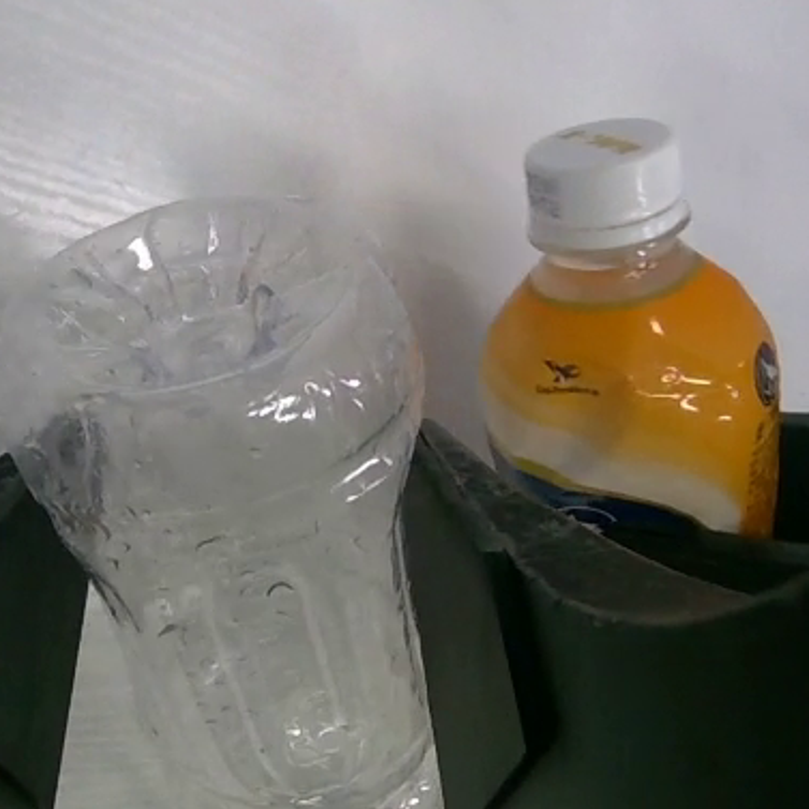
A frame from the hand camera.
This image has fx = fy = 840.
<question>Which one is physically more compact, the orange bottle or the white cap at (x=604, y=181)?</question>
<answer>the white cap</answer>
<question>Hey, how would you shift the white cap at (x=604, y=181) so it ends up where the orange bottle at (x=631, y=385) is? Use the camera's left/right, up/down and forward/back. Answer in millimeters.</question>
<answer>right by 8 millimeters, down by 38 millimeters, forward by 6 millimeters</answer>
